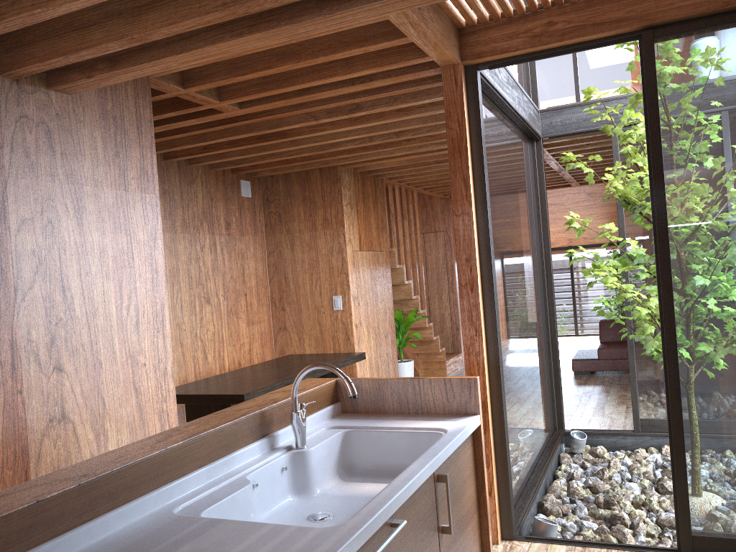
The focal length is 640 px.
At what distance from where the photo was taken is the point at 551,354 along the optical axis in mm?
4902

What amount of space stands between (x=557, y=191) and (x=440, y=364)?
3534mm

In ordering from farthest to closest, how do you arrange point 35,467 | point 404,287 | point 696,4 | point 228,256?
point 404,287
point 228,256
point 696,4
point 35,467

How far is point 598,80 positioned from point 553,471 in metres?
2.86

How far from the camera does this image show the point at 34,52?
6.85ft

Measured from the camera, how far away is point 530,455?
3.98 metres

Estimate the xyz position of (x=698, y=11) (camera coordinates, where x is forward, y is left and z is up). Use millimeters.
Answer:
(2623, -1316, 1102)

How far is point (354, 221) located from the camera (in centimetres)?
576

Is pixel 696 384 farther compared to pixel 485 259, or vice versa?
pixel 485 259

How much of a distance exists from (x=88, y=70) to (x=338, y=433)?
61.2 inches

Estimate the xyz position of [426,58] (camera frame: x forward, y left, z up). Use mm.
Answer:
(2912, -220, 1010)

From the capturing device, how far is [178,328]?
15.5 feet

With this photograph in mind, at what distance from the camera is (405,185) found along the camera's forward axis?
708 centimetres

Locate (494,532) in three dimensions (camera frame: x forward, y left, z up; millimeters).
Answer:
(3038, -552, -1204)

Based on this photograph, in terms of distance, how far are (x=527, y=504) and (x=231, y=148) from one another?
300 centimetres

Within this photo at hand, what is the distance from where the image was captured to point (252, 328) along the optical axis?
18.4 ft

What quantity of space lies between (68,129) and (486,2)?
178 centimetres

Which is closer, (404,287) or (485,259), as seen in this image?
(485,259)

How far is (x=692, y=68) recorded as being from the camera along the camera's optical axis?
267cm

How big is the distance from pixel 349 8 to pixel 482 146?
133 centimetres

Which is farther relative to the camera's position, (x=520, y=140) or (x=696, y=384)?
(x=520, y=140)

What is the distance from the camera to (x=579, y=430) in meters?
4.78

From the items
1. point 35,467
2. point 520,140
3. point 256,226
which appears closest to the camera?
point 35,467
